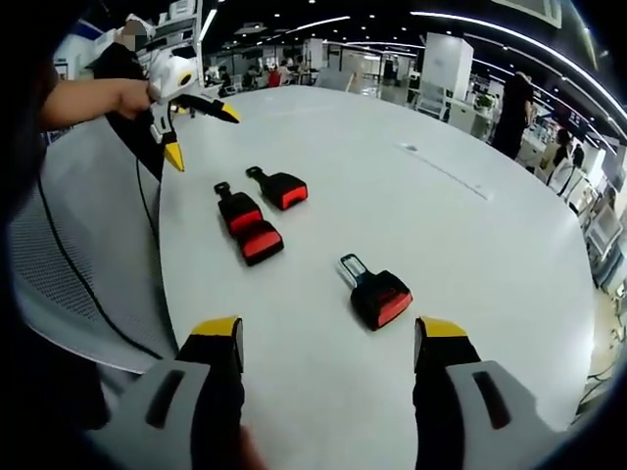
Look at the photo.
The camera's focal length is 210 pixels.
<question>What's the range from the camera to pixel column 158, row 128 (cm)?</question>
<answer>About 22.7 cm from the camera.</answer>
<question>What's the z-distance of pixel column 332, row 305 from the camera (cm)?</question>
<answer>Around 21.2 cm.</answer>
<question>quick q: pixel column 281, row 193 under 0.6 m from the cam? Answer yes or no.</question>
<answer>Yes</answer>
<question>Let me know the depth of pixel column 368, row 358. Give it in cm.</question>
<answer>The camera is 17.1 cm from pixel column 368, row 358.</answer>
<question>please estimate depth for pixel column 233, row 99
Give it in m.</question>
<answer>Maybe 1.121 m.</answer>
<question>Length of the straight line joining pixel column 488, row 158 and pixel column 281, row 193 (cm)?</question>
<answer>approx 88.5 cm</answer>
